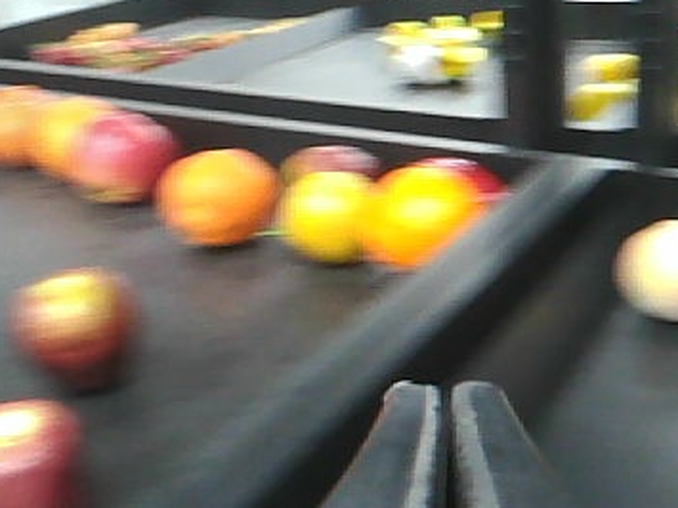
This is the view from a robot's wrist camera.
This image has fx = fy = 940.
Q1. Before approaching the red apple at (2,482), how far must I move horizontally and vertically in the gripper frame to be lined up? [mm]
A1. Go 214 mm left and 220 mm down.

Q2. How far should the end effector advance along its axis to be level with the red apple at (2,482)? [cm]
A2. About 29.7 cm.

